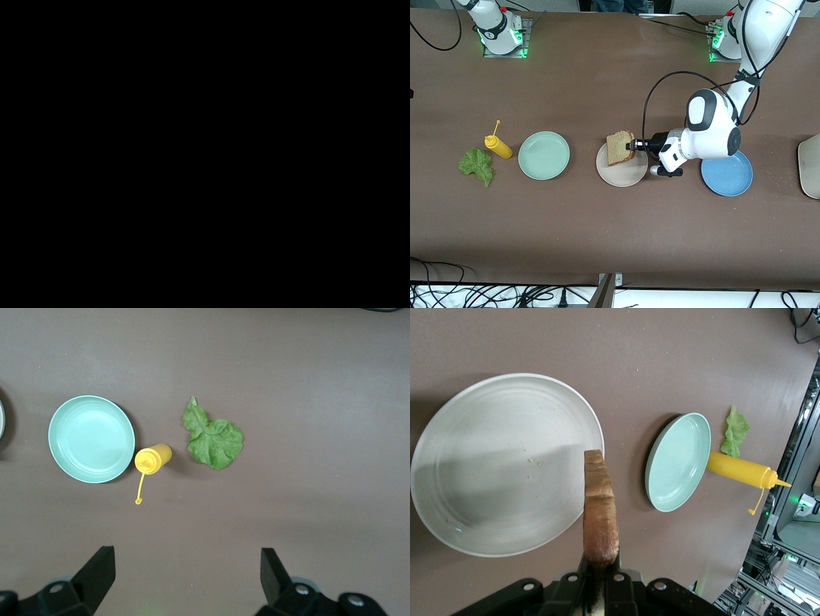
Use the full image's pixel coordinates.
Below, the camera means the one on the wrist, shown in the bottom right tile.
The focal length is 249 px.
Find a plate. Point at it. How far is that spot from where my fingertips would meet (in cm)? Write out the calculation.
Where the fingertips would meet: pixel (601, 558), depth ≈ 16.4 cm
Plate: pixel (467, 520), depth ≈ 25.1 cm
Forward = object depth − fingertip depth = 25.1 − 16.4 = 8.7 cm
Right of the fingertips ≈ -14.3 cm
Down from the fingertips ≈ -0.6 cm
Total distance = √(forward² + right² + down²) = √(8.7² + (-14.3)² + (-0.6)²) = 16.7 cm
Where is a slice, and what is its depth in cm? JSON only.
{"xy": [600, 517], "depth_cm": 12.9}
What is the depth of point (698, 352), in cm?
45.3
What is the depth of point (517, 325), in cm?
23.6
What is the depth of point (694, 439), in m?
0.526
